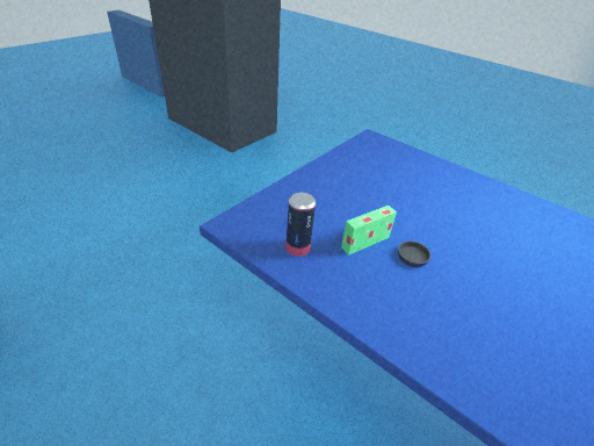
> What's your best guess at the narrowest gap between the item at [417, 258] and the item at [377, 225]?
Approximately 4 cm
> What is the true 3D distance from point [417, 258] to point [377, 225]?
Approximately 11 cm
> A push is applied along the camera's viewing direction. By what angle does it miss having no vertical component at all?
Approximately 40°
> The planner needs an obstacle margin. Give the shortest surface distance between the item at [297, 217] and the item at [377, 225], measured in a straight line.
Approximately 7 cm
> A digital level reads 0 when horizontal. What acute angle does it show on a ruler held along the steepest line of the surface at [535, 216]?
Approximately 0°
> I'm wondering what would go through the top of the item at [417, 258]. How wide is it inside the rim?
Approximately 6 cm
